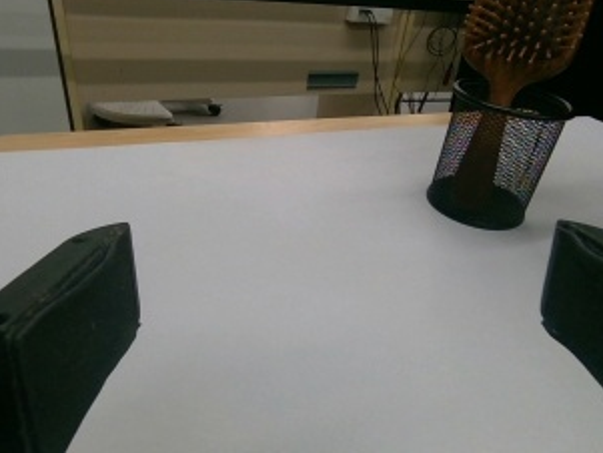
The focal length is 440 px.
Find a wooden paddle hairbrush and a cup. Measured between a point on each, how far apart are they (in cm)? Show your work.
Wooden paddle hairbrush: pixel (529, 11), depth ≈ 31.1 cm
Cup: pixel (499, 141), depth ≈ 31.5 cm
Gap in the image plane ≈ 9.6 cm
Depth gap = 31.5 - 31.1 = 0.4 cm
Distance = sqrt(gap in the image plane^2 + depth gap^2) = sqrt(9.6^2 + 0.4^2) = 9.6 cm
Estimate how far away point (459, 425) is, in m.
0.196
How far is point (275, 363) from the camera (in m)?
0.216
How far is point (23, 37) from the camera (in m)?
1.158
